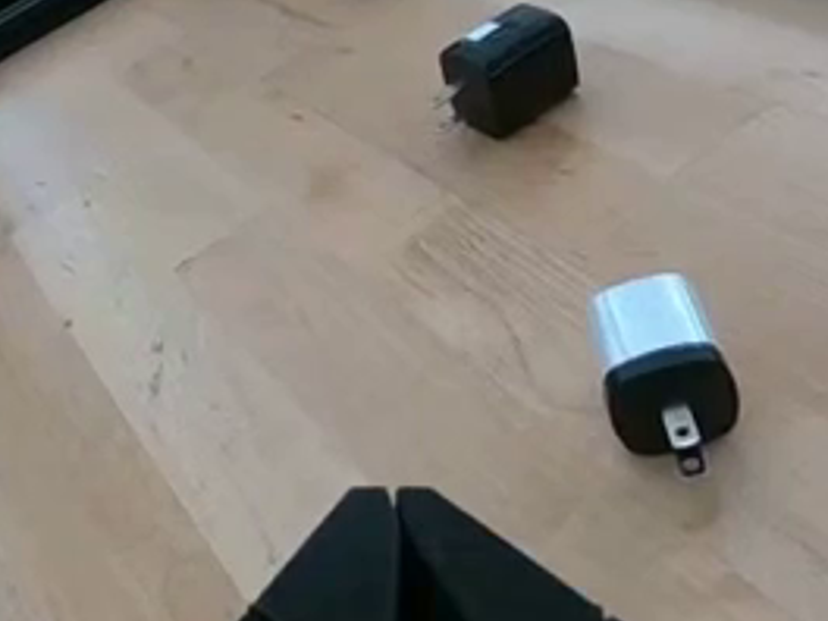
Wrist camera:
The distance between the camera and the silver-and-white plug adapter comes out to 0.238 metres.
The distance between the camera and the tabletop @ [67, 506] comes out to 0.319 metres.
The silver-and-white plug adapter has a width of 0.027 metres.
Between the tabletop @ [67, 506] and the silver-and-white plug adapter @ [657, 362], the distance is 0.181 metres.
